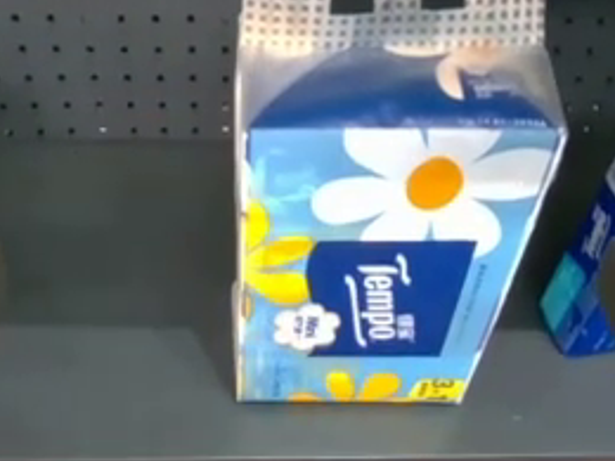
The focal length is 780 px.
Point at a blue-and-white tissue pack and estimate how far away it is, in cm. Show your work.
Location: (400, 131)
Opposite edges: (236, 152), (558, 155)
Apparent span = sqrt((558 - 236)**2 + (155 - 152)**2) = 322 px
True span ~ 13.8 cm
Distance from the camera = focal length * true span / apparent span = 780 * 13.8 / 322 = 33.4 cm
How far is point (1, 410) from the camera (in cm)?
46.6
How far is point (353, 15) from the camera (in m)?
0.339
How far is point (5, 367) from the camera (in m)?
0.486
